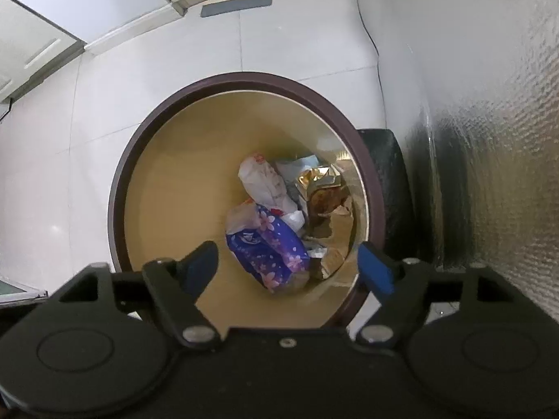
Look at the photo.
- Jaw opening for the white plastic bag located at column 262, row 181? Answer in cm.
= 4.3
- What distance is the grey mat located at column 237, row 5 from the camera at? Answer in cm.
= 85.7
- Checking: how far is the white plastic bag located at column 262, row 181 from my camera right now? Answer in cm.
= 40.2
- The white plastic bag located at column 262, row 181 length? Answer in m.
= 0.121
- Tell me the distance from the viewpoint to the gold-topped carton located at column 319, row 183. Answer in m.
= 0.388
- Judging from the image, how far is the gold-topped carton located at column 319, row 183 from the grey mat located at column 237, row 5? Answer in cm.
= 74.8
